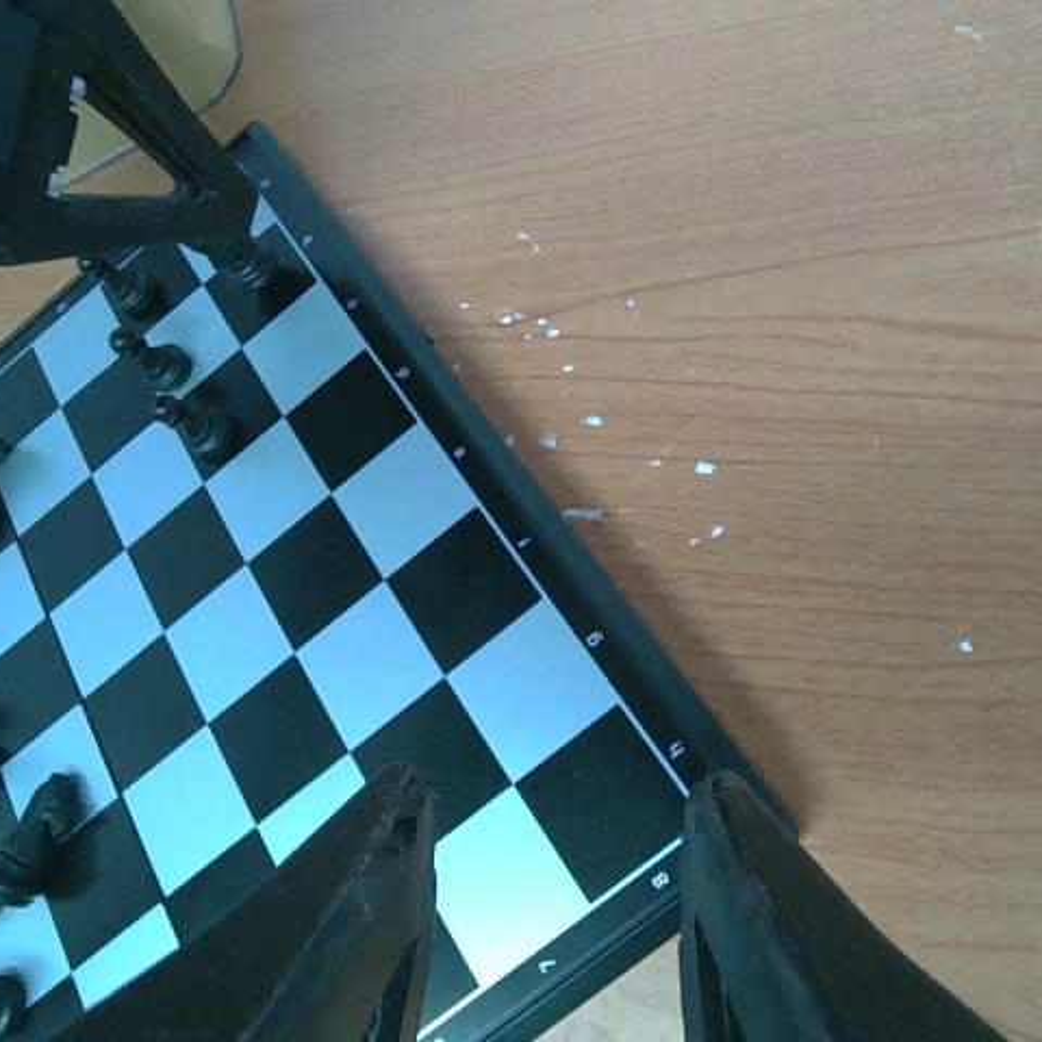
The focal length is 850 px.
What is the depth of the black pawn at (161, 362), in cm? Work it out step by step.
Actual span ≈ 2.3 cm
Edge pixels: (124, 327), (183, 383)
Span in the image = sqrt((183 - 124)^2 + (383 - 327)^2) = 81 px
Distance = focal length * actual span / span in the image = 850 * 2.3 / 81 = 24.1 cm
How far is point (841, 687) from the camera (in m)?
0.200
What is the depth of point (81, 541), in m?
0.259
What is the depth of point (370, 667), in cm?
21.9
